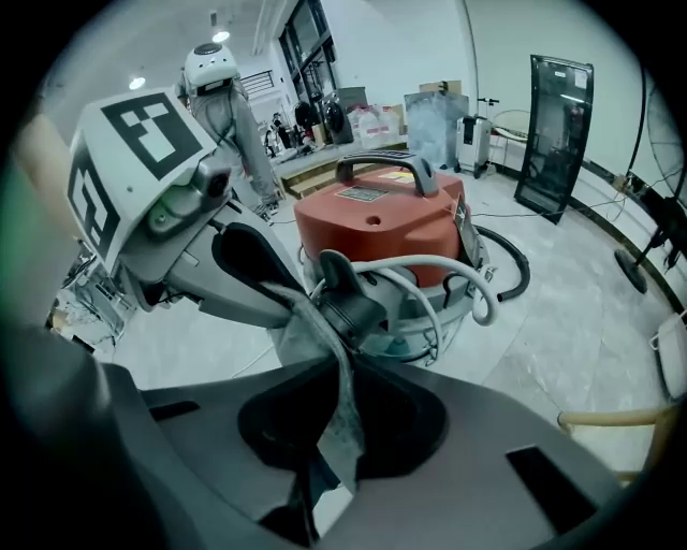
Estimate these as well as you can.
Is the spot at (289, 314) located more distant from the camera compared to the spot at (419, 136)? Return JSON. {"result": false}
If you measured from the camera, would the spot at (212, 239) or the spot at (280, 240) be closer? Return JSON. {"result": "spot at (212, 239)"}
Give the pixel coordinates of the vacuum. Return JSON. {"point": [381, 229]}
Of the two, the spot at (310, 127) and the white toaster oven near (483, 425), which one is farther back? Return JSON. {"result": null}
